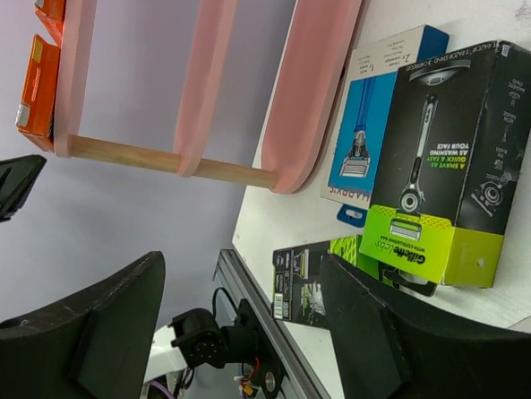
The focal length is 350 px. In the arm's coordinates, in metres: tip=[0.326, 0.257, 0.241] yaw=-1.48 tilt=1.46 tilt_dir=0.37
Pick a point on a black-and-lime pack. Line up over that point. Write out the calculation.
Black-and-lime pack: at (458, 127)
Spot straight below the gripper: (509, 284)
Offset right in the picture ≈ -0.006 m
Offset up in the picture ≈ 0.120 m
Picture right, in the arm's axes = (cos(yaw), sin(yaw)) = (cos(-1.48), sin(-1.48)) = (0.091, -0.996)
Picture up, in the arm's axes = (-sin(yaw), cos(yaw)) = (0.996, 0.091)
Move = offset right × picture right + offset up × picture up = -0.006 × (0.091, -0.996) + 0.120 × (0.996, 0.091) = (0.119, 0.017) m
Target = tip + move = (0.326, 0.257) + (0.119, 0.017) = (0.445, 0.274) m
Distance to move = √(0.119² + 0.017²) = 0.120 m
Lined up before the move (within 0.02 m)? 0.120 ≥ 0.02, so no
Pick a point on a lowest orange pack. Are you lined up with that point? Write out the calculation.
Lowest orange pack: at (34, 119)
Spot straight below the gripper: (509, 284)
Offset right in the picture ≈ -0.230 m
Offset up in the picture ≈ 0.189 m
Picture right, in the arm's axes = (cos(yaw), sin(yaw)) = (cos(-1.48), sin(-1.48)) = (0.091, -0.996)
Picture up, in the arm's axes = (-sin(yaw), cos(yaw)) = (0.996, 0.091)
Move = offset right × picture right + offset up × picture up = -0.230 × (0.091, -0.996) + 0.189 × (0.996, 0.091) = (0.167, 0.246) m
Target = tip + move = (0.326, 0.257) + (0.167, 0.246) = (0.493, 0.503) m
Distance to move = √(0.167² + 0.246²) = 0.297 m
Lined up (within 0.02 m)? 0.297 ≥ 0.02, so no
